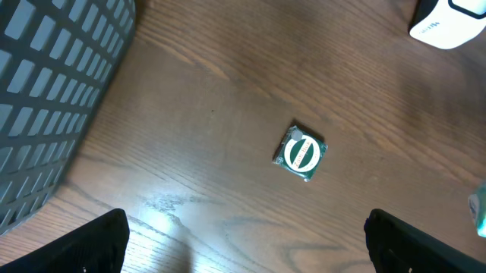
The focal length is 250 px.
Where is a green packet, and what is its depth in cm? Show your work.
Position in the image: (301, 151)
Opposite edges: (281, 142), (318, 164)
Apparent size = √((318 - 281)² + (164 - 142)²) = 43 px
True size ≈ 6.6 cm
Depth = focal length · true size / apparent size = 250 · 6.6 / 43 = 38.4 cm
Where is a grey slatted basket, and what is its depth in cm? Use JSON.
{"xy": [66, 37], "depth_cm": 21.0}
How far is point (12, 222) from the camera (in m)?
0.27
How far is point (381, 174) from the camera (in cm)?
41.8
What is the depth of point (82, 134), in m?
0.35
